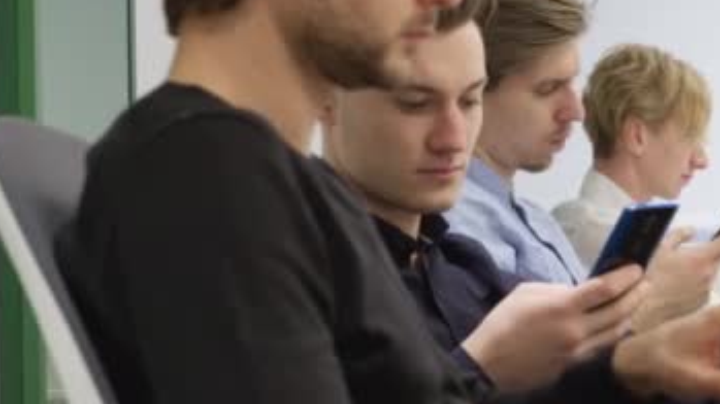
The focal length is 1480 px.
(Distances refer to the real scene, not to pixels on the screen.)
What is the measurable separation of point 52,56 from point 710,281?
1.01 metres

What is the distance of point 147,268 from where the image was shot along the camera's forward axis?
0.90 metres

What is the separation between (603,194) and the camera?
305cm

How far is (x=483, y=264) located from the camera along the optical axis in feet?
6.31

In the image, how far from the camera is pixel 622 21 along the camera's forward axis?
4132 mm

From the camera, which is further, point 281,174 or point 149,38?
point 149,38

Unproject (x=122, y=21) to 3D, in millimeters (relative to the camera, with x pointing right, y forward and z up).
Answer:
(-446, 2832, 340)

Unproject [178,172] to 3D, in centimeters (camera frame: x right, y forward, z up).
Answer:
(-11, 92, 2)

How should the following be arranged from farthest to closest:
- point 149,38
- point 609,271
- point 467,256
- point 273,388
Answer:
1. point 149,38
2. point 467,256
3. point 609,271
4. point 273,388

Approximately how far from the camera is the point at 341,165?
183 centimetres

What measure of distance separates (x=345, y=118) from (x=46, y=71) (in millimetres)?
567

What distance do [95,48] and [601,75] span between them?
1.16 meters

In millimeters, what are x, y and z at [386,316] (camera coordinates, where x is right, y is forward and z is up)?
(18, 1003, -78)

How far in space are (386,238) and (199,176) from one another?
2.80 feet

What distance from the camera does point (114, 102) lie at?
272 cm

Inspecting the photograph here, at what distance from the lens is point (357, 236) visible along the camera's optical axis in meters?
1.04

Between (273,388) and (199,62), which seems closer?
(273,388)

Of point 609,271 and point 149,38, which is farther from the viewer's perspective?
point 149,38

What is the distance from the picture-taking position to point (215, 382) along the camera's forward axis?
87 cm

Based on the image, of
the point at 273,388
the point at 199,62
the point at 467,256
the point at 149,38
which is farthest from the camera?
the point at 149,38

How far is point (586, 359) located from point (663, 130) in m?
1.77

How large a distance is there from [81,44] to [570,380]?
1286 mm

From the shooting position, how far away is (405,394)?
1.01 m
